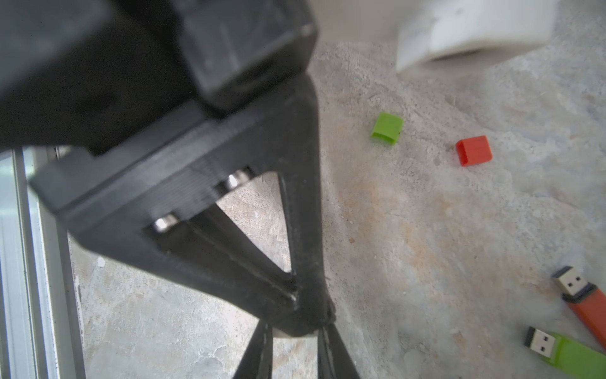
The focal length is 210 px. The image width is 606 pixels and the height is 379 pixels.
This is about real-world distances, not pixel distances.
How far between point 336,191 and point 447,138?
0.09 m

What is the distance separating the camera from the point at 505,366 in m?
0.13

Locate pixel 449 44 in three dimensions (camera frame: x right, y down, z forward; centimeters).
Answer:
(4.3, -4.0, 5.8)

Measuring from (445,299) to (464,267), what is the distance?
2.4cm

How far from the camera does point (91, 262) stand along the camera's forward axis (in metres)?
0.17

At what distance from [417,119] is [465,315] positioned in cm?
13.1

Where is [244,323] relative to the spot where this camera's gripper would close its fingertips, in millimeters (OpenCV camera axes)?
(-36, 31, 56)

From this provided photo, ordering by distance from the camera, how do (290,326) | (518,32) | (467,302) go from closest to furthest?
(518,32) < (290,326) < (467,302)

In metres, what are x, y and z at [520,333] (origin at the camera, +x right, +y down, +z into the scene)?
(0.145, 0.078, 0.135)

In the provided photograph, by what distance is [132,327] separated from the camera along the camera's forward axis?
0.520 feet

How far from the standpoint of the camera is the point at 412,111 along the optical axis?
164 mm

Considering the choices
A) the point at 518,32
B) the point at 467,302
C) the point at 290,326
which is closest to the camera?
the point at 518,32

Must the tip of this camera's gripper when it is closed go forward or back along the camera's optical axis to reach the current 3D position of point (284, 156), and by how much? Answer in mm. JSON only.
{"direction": "back", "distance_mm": 44}

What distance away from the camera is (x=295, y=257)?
0.07 m

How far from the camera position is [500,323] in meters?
0.14

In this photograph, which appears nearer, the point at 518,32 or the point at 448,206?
the point at 518,32

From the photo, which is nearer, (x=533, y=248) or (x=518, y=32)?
(x=518, y=32)

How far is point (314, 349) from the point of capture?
0.474 ft

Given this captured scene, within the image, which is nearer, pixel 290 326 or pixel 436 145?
pixel 290 326

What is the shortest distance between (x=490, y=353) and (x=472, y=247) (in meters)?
0.06

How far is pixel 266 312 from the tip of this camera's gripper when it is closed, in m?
0.03

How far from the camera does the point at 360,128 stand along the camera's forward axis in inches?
6.52

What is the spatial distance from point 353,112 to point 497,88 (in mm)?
108

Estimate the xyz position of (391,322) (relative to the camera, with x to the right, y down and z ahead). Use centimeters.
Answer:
(6.6, 7.7, 14.3)

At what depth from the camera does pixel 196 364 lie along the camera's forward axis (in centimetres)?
15.0

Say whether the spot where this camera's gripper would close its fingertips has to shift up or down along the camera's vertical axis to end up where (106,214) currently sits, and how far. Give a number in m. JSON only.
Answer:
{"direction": "up", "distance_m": 0.048}

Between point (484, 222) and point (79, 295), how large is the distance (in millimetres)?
306
